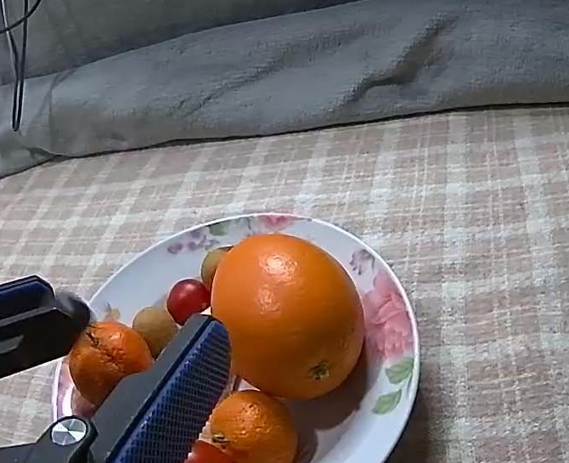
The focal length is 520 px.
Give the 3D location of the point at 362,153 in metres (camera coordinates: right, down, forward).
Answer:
(0.053, -0.054, 0.354)

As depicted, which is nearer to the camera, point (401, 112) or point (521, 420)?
point (521, 420)

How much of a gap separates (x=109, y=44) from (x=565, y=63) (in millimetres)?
385

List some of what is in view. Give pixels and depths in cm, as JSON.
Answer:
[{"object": "white floral plate", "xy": [383, 389], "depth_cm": 20.0}]

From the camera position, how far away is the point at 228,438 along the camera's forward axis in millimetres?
190

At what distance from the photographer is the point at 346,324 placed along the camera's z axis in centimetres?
19.8

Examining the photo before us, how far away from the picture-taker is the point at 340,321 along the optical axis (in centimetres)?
19.7

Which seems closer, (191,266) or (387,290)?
(387,290)

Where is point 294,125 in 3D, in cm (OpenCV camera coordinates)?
(0.6, -7.9, 39.0)

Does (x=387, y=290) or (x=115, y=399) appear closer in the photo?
(x=115, y=399)

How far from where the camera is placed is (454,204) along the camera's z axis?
0.295 m

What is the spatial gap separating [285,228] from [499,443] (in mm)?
151

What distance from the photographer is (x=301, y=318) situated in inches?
7.54

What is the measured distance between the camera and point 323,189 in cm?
33.9

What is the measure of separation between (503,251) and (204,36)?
0.286m

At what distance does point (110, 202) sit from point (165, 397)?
330 millimetres

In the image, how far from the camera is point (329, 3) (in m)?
0.377

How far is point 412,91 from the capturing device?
35.9 cm
